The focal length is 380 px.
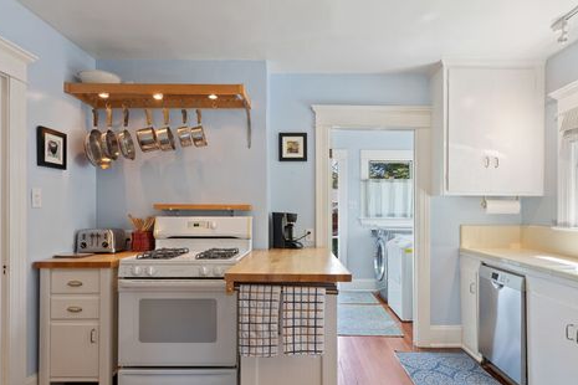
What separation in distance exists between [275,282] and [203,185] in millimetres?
1363

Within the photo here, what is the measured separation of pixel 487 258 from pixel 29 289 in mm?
3072

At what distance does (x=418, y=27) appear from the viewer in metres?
2.48

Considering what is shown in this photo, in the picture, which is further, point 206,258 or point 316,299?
point 206,258

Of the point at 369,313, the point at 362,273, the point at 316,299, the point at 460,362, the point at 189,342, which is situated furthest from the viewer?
the point at 362,273

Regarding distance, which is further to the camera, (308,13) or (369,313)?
(369,313)

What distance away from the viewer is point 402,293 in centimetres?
391

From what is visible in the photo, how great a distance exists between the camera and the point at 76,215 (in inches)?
110

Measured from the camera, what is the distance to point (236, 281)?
189 centimetres

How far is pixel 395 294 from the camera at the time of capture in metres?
4.17

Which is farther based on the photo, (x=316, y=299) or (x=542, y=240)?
(x=542, y=240)

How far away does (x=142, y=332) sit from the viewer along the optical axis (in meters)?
2.27

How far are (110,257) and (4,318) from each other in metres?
0.62

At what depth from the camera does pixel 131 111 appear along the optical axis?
3071 mm

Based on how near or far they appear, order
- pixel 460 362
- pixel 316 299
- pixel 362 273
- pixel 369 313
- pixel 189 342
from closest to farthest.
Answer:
pixel 316 299 → pixel 189 342 → pixel 460 362 → pixel 369 313 → pixel 362 273

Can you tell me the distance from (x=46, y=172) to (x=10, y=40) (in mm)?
776

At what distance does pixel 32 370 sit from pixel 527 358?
303 centimetres

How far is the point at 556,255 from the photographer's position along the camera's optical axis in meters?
2.68

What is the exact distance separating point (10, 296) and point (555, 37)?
3.82 meters

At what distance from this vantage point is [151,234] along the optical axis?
293 centimetres

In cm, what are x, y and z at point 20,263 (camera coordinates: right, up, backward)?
(-156, -42, -225)

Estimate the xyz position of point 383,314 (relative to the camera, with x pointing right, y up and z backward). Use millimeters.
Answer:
(1058, -1369, -4140)

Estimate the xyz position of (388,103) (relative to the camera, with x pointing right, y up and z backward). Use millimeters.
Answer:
(877, 775, -3323)
